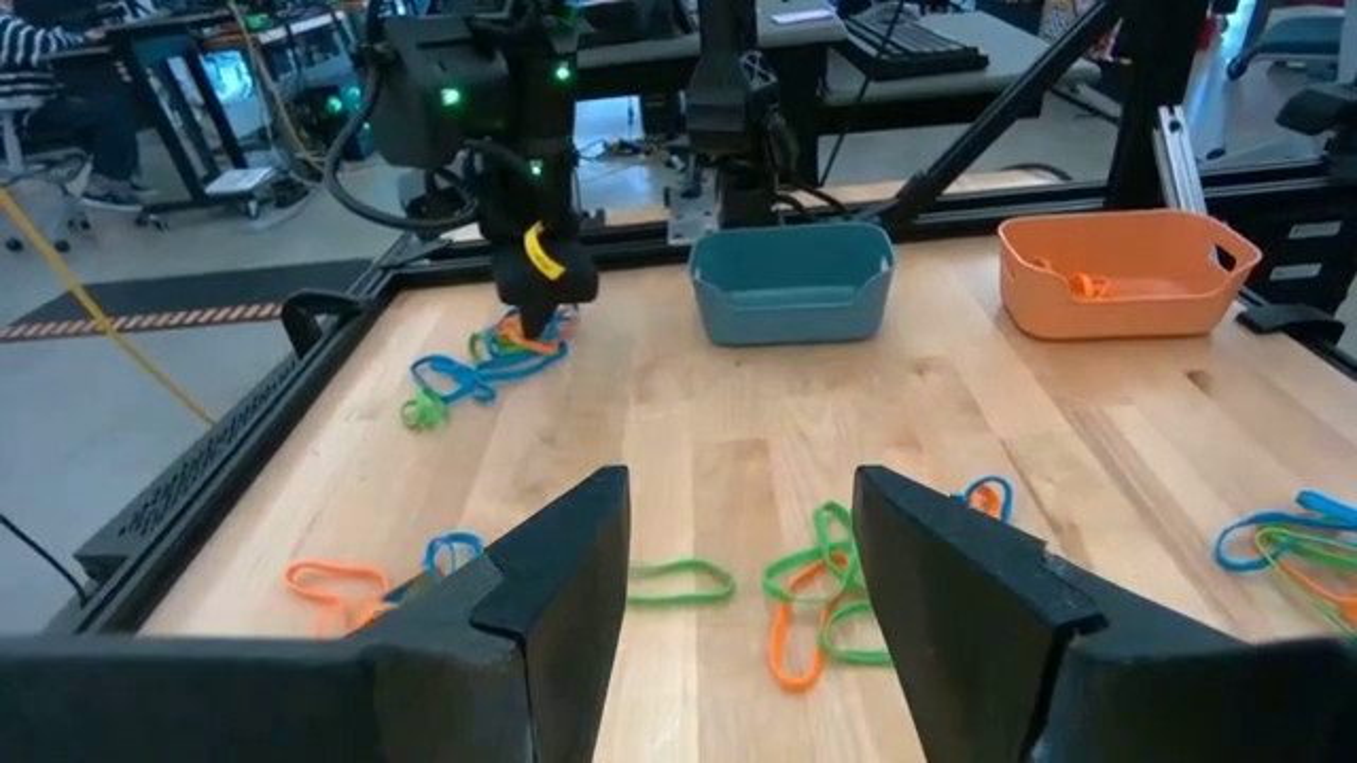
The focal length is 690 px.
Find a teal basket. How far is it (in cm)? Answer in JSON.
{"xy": [794, 278], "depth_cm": 58.7}
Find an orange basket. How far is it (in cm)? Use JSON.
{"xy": [1109, 274], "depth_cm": 54.2}
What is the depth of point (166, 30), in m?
3.399
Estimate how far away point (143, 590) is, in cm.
37.2
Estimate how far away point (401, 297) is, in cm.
67.8
